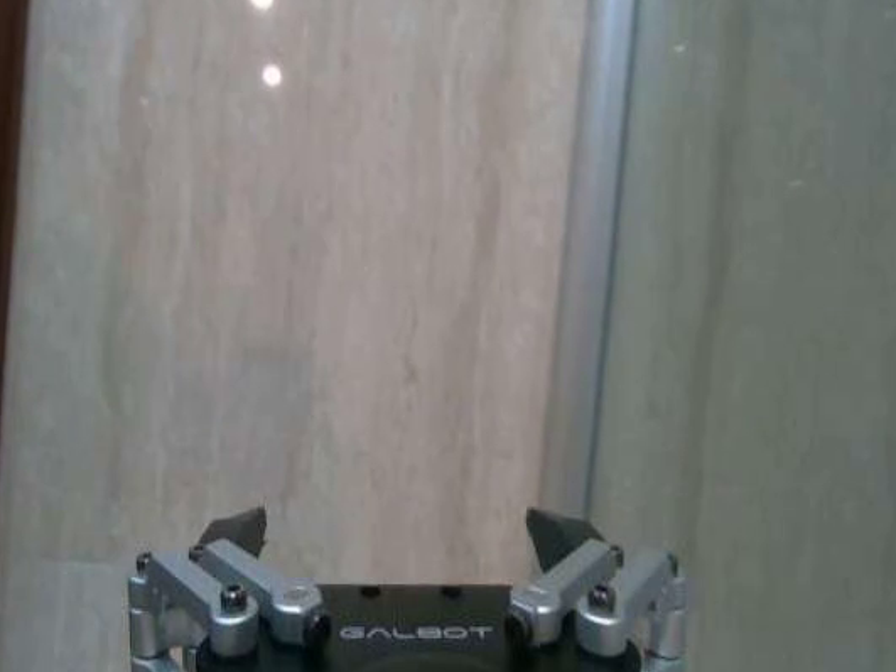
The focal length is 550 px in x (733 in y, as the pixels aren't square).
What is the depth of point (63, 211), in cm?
47.7
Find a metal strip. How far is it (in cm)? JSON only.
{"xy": [613, 0], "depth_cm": 52.2}
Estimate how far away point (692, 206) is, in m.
0.562
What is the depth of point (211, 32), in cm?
49.1
